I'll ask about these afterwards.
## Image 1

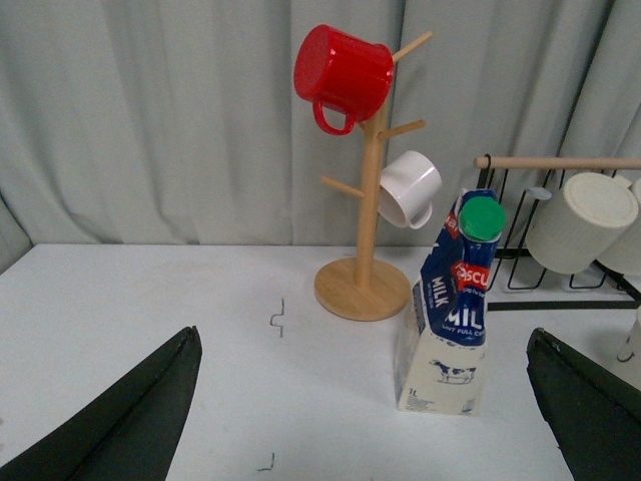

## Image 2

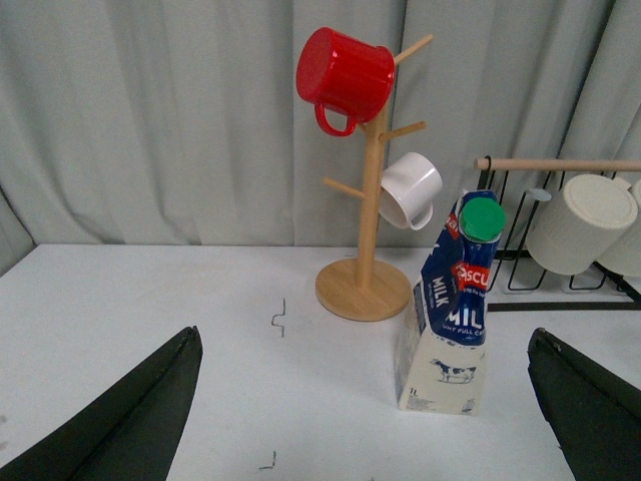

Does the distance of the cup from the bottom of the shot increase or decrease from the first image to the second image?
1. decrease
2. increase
2

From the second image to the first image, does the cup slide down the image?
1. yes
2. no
1

